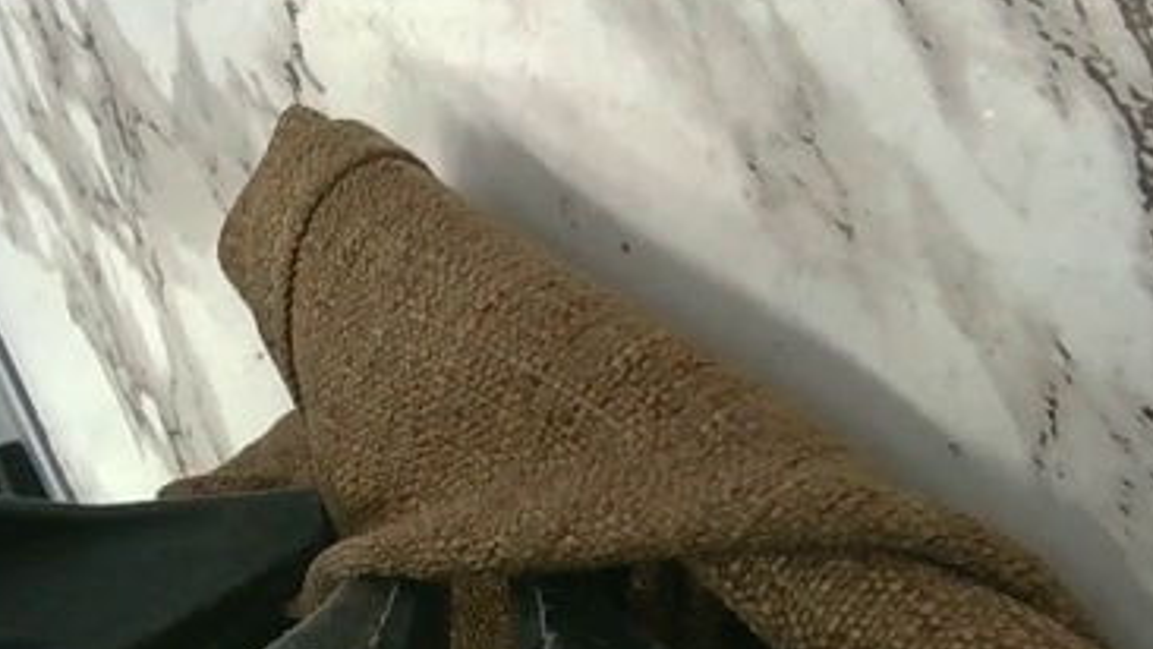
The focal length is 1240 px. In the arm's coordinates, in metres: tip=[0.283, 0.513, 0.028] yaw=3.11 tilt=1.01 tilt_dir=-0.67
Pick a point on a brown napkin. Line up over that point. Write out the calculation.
Brown napkin: pixel (496, 420)
Going straight down, the gripper lands at: (481, 530)
Gap right in the picture ≈ 0.015 m
Gap up in the picture ≈ 0.020 m
Picture right, in the arm's axes = (cos(yaw), sin(yaw)) = (cos(3.11), sin(3.11)) = (-1.000, 0.032)
Picture up, in the arm's axes = (-sin(yaw), cos(yaw)) = (-0.032, -1.000)
Move = gap right × picture right + gap up × picture up = 0.015 × (-1.000, 0.032) + 0.020 × (-0.032, -1.000) = (-0.016, -0.020) m
Target = tip + move = (0.283, 0.513) + (-0.016, -0.020) = (0.267, 0.493) m
Distance to move = √((-0.016)² + (-0.020)²) = 0.026 m
Lined up already (within 0.02 m)? 0.026 ≥ 0.02, so no
